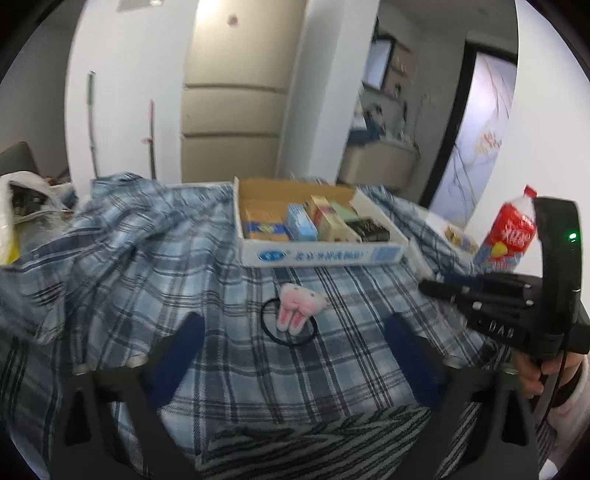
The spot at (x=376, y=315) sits 24.2 cm from the camera.
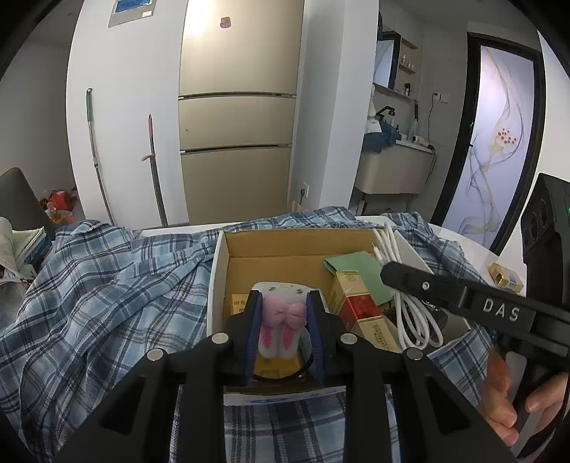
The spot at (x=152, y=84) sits 90.4 cm from the camera.
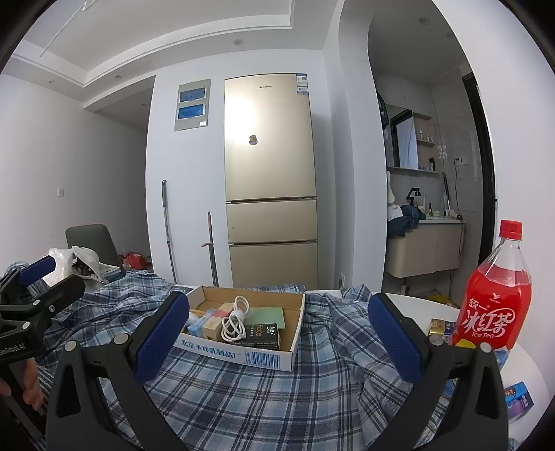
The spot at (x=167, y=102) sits 158.3 cm from the camera.
